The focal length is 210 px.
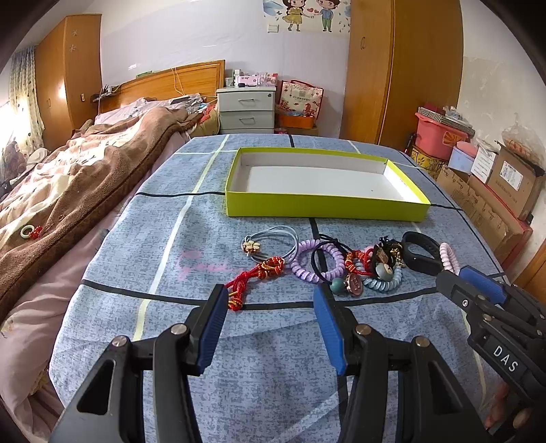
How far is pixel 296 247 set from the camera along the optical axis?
0.197 m

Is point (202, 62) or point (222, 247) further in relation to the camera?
point (202, 62)

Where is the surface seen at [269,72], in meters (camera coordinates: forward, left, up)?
(1.379, 0.006, 1.363)

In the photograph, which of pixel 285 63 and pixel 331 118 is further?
pixel 331 118

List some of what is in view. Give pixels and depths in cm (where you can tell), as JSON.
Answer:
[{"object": "empty yellow-green box", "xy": [324, 206], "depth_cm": 22.9}, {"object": "purple spiral tie", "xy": [317, 260]}, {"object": "blue spiral tie", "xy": [382, 284]}, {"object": "black wristband", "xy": [421, 254]}, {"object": "red knotted cord", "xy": [269, 265]}, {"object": "brown blanket", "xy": [68, 190]}]

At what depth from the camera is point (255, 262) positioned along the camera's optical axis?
19.6 cm

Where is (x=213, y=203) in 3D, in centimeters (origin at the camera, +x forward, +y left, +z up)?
(25.5, 7.0, 3.9)

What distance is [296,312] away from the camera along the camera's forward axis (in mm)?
152

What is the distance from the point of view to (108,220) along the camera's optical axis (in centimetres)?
41.6

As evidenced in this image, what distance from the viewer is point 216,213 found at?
0.796ft

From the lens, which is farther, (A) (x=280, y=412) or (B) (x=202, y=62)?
(B) (x=202, y=62)

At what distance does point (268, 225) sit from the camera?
231mm

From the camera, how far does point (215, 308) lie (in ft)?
0.311

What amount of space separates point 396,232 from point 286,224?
140 mm

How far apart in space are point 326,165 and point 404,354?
0.332 meters

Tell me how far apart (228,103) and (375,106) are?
93.4 centimetres

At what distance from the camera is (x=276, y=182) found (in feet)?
0.983

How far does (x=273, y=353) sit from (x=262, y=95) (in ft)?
4.664
